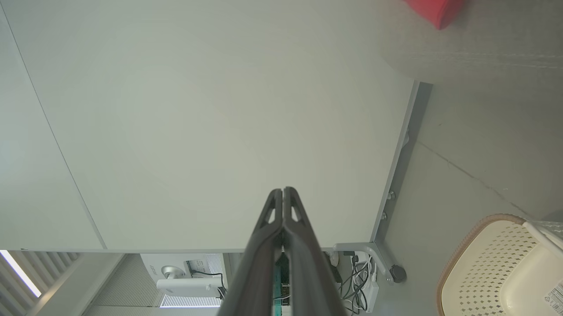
Please compute the straight-line distance between pixel x=422, y=103 and the clothing near x=433, y=10. (Unit: millimetres)
Answer:
682
Is pixel x=67, y=131 more than 1000mm from where the picture was taken? (yes/no)
Answer:
No
Is it the case that the clothing near x=433, y=10 is closer to the camera than pixel x=60, y=98? (yes/no)
Answer:
Yes
In this picture, how far from the camera is pixel x=284, y=60? (Unit: millimetres)
Answer:
635
Which has the lower depth value, pixel x=46, y=107 or pixel x=473, y=36?
Answer:
pixel x=473, y=36
Let me know the depth of pixel x=422, y=103. (Unit: millimetres)
Answer:
758
